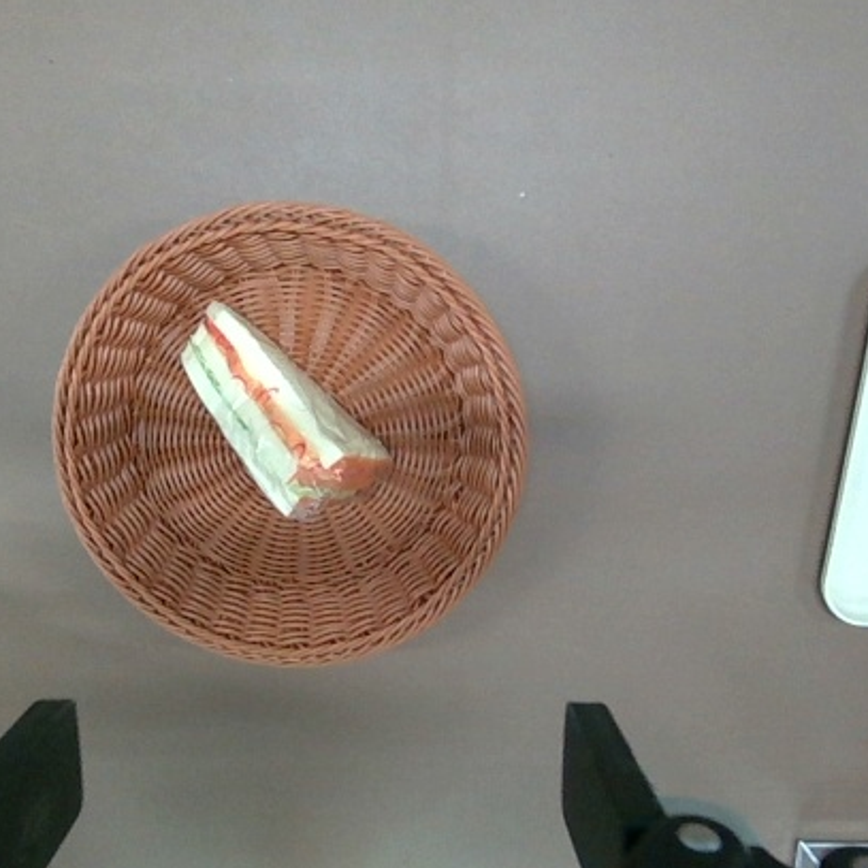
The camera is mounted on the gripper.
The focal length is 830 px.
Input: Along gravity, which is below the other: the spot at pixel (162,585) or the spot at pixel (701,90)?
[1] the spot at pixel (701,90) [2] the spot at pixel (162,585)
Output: 1
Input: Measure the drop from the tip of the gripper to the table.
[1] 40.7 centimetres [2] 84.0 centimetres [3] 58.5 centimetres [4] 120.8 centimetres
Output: 1
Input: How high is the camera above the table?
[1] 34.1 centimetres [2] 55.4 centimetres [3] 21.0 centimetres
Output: 2
